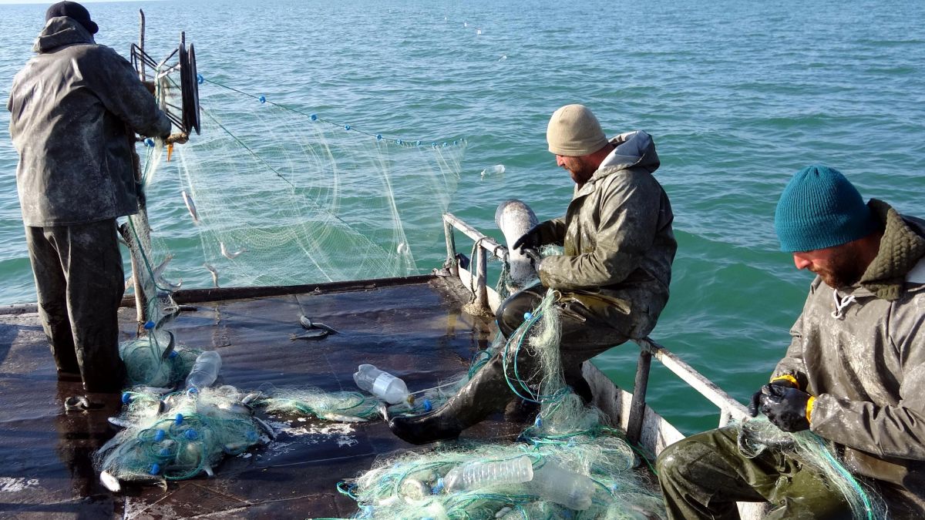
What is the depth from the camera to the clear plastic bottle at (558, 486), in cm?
366.2
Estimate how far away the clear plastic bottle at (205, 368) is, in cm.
503.9
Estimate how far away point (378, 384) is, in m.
4.812
